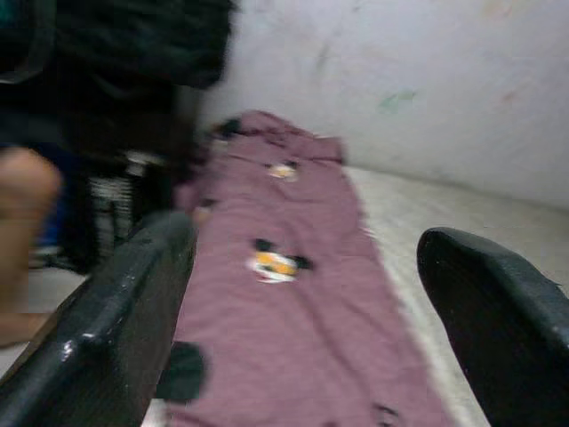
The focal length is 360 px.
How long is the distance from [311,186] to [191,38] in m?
0.503

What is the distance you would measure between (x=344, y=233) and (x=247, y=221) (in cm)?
23.7

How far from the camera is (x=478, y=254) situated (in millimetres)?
76

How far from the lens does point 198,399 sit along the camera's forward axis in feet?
1.465

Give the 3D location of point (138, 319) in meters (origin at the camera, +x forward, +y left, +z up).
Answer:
(0.064, 0.027, -0.019)

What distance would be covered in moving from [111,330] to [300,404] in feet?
1.561

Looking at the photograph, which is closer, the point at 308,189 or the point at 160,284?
the point at 160,284

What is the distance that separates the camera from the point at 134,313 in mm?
63

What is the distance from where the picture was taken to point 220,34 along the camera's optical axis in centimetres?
92.4

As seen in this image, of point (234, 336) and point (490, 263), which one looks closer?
point (490, 263)

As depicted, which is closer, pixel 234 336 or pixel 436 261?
pixel 436 261

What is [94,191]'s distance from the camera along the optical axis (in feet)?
3.467

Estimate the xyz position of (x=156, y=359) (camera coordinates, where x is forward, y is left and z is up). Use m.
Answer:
(0.076, 0.027, -0.031)

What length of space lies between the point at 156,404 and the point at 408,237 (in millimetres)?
766

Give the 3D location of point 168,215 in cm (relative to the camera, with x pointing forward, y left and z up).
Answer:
(9.1, 3.0, -0.1)

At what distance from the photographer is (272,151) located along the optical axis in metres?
1.220

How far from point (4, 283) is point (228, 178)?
589mm

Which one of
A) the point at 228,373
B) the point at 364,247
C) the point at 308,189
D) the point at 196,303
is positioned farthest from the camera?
the point at 308,189

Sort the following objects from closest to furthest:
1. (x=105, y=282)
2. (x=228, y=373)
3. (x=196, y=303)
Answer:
(x=105, y=282) < (x=228, y=373) < (x=196, y=303)

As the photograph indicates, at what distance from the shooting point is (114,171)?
41.24 inches

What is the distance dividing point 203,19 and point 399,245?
0.756m

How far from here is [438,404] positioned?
1.662ft

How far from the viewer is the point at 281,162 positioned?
1.162 meters
